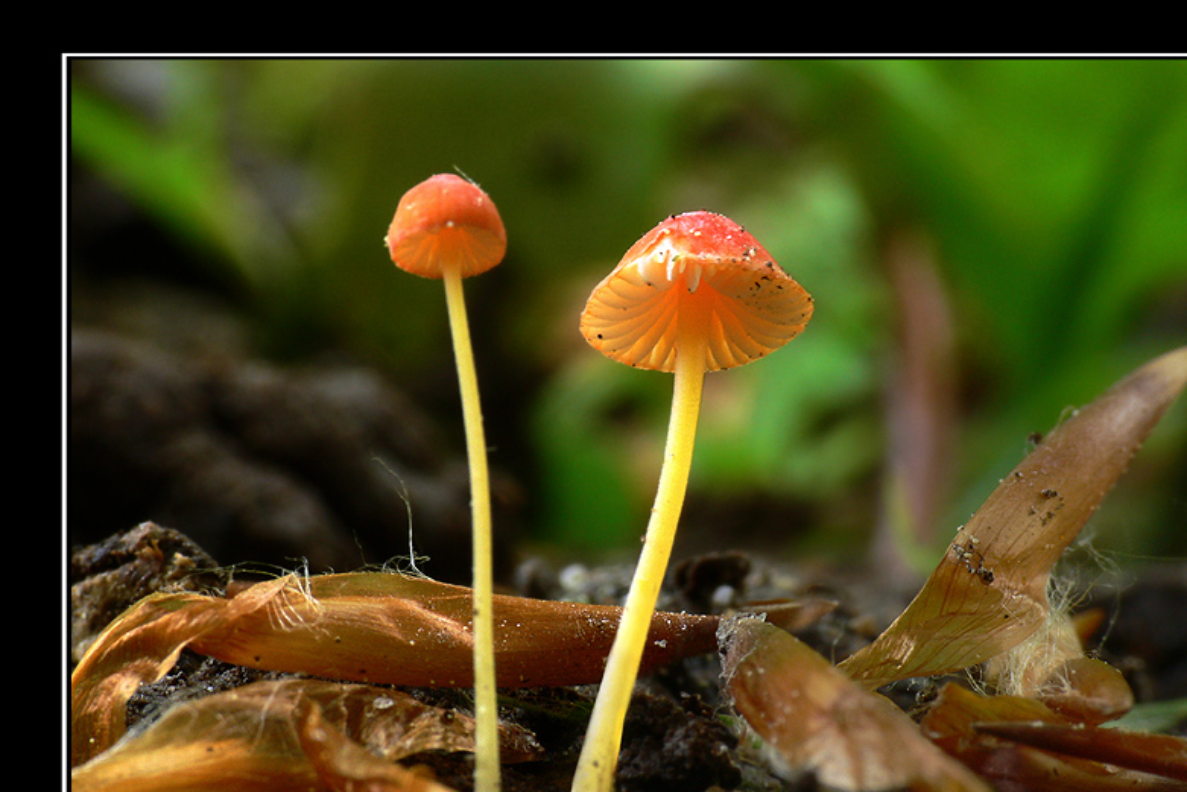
Question: What is the true 3D distance from point (674, 306) to point (307, 651), in centimeters? Leave out the unit.
Answer: 3.1

Question: I'm wondering how far the curled dried leaf at pixel (357, 640) is from the orange mushroom at pixel (458, 253). Measure in centimeters. Leave out the unit.
Answer: 2.4

Question: What is the depth value of the curled dried leaf at pixel (357, 640), in centimeters? Leave out the unit.
Answer: 8.7

Question: camera to the orange mushroom at pixel (458, 253) distance pls
Measure in centimeters. Leave out the unit.
Answer: 8.4

Question: I want to know how far the mushroom cap at pixel (693, 298) is from the camera. Measure in centimeters. Leave out the unit.
Answer: 8.7

Question: The mushroom cap at pixel (693, 298) is how far from point (1104, 455), in centimeters? Leave out the unit.
Answer: 3.0

Question: What's the camera depth reading for point (1104, 455), in centimeters? Leave out the unit.
Answer: 9.5

